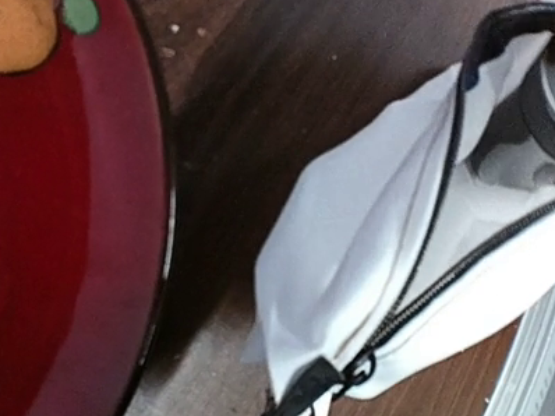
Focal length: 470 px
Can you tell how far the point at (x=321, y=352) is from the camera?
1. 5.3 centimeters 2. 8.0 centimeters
2. 8.0 centimeters
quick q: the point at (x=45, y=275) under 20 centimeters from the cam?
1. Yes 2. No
1. Yes
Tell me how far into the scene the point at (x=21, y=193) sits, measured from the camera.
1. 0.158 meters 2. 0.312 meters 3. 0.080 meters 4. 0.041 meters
3. 0.080 meters
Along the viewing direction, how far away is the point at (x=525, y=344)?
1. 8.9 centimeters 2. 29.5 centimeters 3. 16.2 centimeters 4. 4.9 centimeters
2. 29.5 centimeters
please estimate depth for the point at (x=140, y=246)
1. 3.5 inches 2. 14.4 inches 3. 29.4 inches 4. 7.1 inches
1. 3.5 inches
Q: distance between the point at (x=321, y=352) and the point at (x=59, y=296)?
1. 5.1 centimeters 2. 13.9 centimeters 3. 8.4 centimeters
1. 5.1 centimeters
